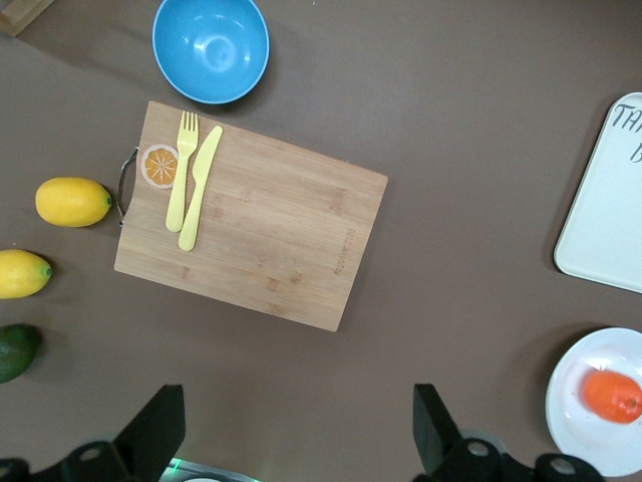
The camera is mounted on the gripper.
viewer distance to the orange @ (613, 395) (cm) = 57
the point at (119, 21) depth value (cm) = 48
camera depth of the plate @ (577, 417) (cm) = 62
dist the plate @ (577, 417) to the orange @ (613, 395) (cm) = 8
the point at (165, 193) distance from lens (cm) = 52
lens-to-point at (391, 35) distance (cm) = 50
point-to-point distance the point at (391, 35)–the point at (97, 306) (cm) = 55
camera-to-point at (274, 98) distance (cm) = 51
